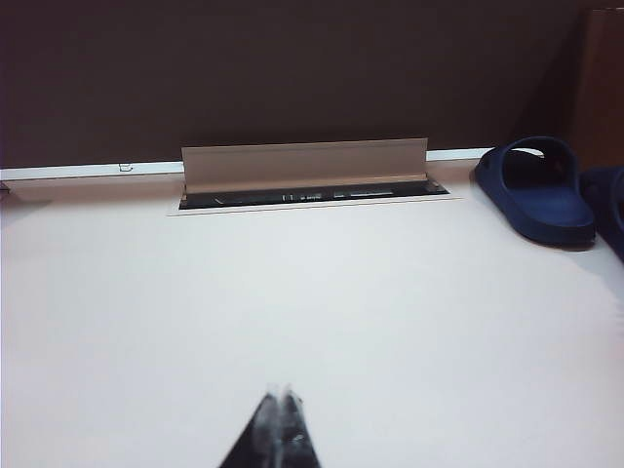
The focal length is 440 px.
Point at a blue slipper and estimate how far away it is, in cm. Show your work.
Position in the image: (533, 189)
Endpoints: (499, 207), (577, 184)
Apparent size = sqrt((577 - 499)^2 + (207 - 184)^2) = 81 px
Actual size ≈ 10.0 cm
Distance from the camera = focal length * actual size / apparent size = 440 * 10.0 / 81 = 54.3 cm
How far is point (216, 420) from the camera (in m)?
0.29
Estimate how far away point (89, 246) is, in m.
0.48
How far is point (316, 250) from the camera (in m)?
0.48
